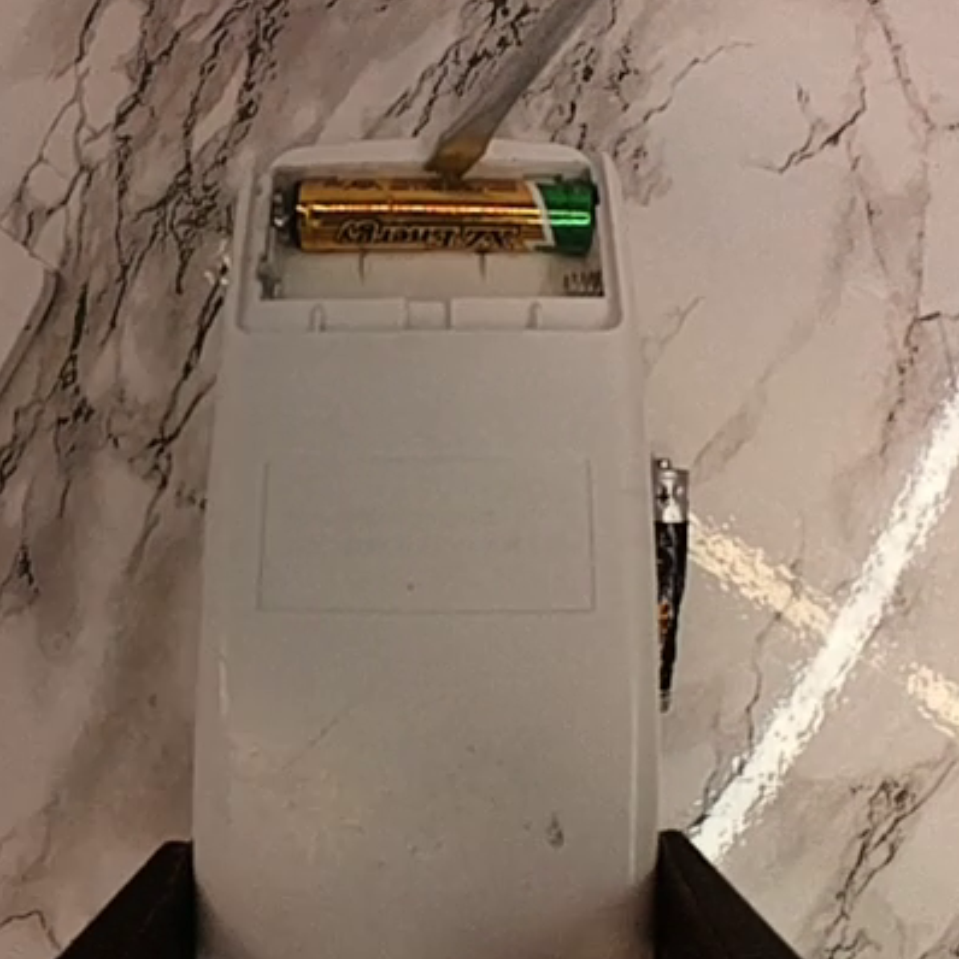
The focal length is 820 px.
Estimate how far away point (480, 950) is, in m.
0.076
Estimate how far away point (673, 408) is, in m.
0.138
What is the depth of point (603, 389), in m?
0.093
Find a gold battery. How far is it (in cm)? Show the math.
Location: (379, 213)
Opposite edges: (295, 214), (593, 217)
Span in pixels = sqrt((593 - 295)**2 + (217 - 214)**2) = 298 px
Physical span ~ 4.1 cm
Depth = focal length * physical span / span in pixels = 820 * 4.1 / 298 = 11.3 cm
